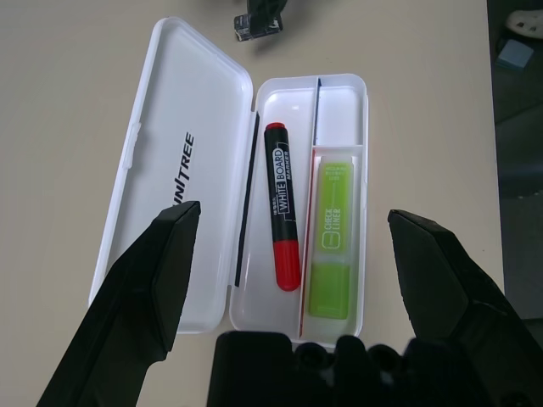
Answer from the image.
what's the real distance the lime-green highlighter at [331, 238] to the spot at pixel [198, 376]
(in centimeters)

13.2

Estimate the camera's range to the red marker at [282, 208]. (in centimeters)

23.5

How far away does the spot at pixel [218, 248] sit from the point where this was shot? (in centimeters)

23.4

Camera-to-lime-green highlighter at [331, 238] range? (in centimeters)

22.4

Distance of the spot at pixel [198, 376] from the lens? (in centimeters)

23.1

